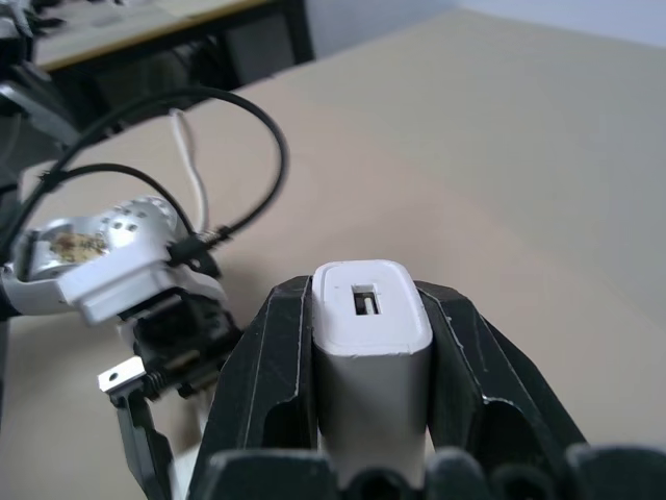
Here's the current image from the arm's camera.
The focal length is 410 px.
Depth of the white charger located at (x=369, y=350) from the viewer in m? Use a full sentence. In this image, the depth of the white charger located at (x=369, y=350) is roughly 0.069 meters.
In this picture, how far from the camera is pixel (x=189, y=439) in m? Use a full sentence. Relative to the camera, pixel (x=189, y=439) sits at a depth of 0.246 meters.
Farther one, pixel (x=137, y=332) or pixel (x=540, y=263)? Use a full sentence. Given pixel (x=137, y=332) and pixel (x=540, y=263), the farther one from the lens is pixel (x=540, y=263).
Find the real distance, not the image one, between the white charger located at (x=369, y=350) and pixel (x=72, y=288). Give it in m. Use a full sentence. From the white charger located at (x=369, y=350) to pixel (x=72, y=288) it is 0.163 meters.
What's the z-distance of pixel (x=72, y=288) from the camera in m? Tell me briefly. In camera coordinates, pixel (x=72, y=288) has a depth of 0.180 meters.
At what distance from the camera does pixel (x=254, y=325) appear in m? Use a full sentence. As far as I can tell, pixel (x=254, y=325) is 0.071 meters from the camera.
